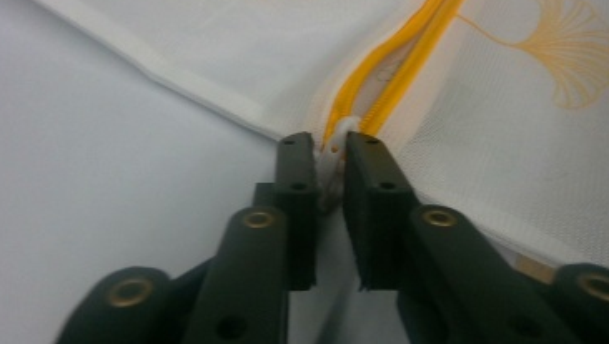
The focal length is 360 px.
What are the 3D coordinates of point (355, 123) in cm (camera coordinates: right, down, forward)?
(1.5, -1.5, 11.0)

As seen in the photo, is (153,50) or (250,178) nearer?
(250,178)

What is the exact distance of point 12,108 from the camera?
0.131 meters

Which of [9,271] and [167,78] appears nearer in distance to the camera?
[9,271]

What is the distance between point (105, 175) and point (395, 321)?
10.0cm

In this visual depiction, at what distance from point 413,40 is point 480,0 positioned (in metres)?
0.042

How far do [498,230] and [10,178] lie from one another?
153 mm

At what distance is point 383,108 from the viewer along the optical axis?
0.389ft

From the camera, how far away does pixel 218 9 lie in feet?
0.493

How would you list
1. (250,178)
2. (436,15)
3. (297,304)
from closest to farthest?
1. (297,304)
2. (250,178)
3. (436,15)

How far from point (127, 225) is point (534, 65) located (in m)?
0.153

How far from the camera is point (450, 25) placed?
142 mm

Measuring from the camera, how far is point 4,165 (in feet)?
0.393

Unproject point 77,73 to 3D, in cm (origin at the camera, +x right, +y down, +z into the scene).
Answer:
(-8.7, -3.8, 13.8)

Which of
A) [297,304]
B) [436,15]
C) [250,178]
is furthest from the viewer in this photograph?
[436,15]

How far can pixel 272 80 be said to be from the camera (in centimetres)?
13.0

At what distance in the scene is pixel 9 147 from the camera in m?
0.123

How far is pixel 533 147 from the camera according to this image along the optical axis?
0.375ft

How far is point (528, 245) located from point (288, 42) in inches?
4.19

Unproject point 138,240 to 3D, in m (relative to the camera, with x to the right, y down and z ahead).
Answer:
(-0.049, 0.020, 0.107)

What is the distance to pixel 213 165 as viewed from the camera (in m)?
0.119
